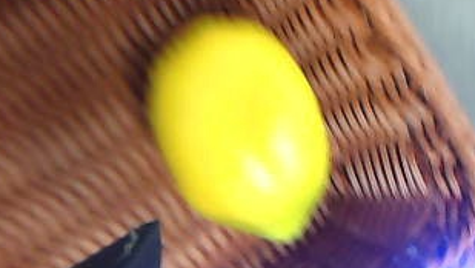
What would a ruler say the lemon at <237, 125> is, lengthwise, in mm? ~84 millimeters
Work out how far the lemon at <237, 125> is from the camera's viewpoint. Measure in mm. ~224 millimeters
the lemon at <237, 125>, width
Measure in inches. ~2 inches
